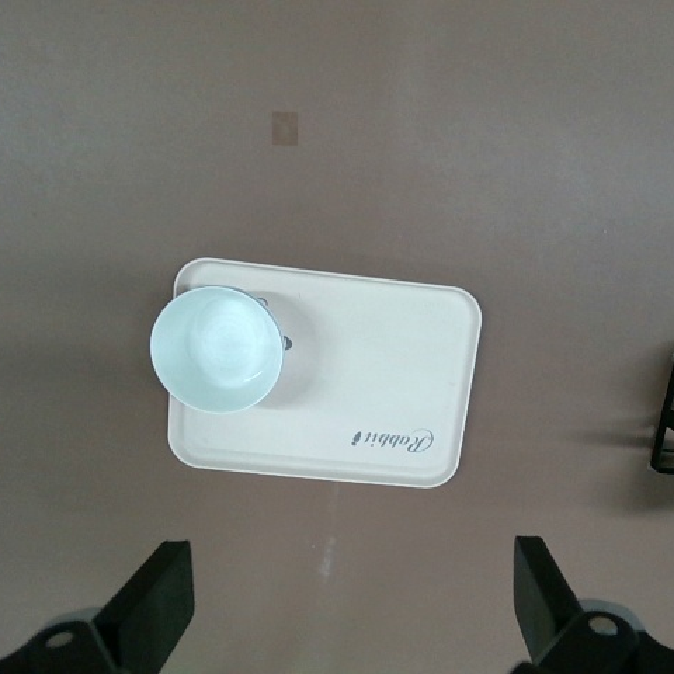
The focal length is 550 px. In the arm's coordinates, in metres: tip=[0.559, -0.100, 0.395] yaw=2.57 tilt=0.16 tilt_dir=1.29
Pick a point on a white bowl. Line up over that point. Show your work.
White bowl: pixel (215, 343)
Spot straight below the gripper: (361, 310)
Gap right in the image ≈ -0.144 m
Gap up in the image ≈ -0.024 m
Image right, in the arm's axes = (cos(yaw), sin(yaw)) = (cos(2.57), sin(2.57)) = (-0.841, 0.541)
Image up, in the arm's axes = (-sin(yaw), cos(yaw)) = (-0.541, -0.841)
Move = gap right × image right + gap up × image up = -0.144 × (-0.841, 0.541) + (-0.024) × (-0.541, -0.841) = (0.134, -0.058) m
New position = tip + move = (0.559, -0.100) + (0.134, -0.058) = (0.693, -0.158) m
Length of the move = √(0.134² + (-0.058)²) = 0.146 m
Lined up before the move (within 0.02 m)? 0.146 ≥ 0.02, so no
